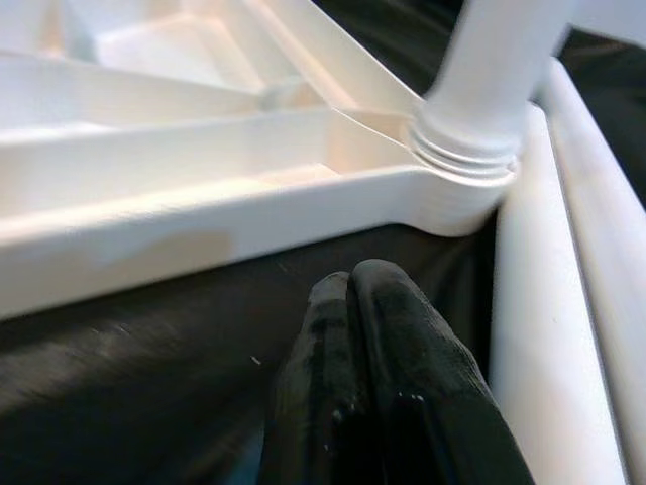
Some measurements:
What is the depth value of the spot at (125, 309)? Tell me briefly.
About 132 millimeters.

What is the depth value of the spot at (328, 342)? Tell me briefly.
About 67 millimeters.

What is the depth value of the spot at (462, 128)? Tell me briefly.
About 168 millimeters.

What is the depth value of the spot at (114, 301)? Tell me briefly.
About 132 millimeters.

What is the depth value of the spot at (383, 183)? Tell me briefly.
About 161 millimeters.

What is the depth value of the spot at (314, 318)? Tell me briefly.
About 74 millimeters.

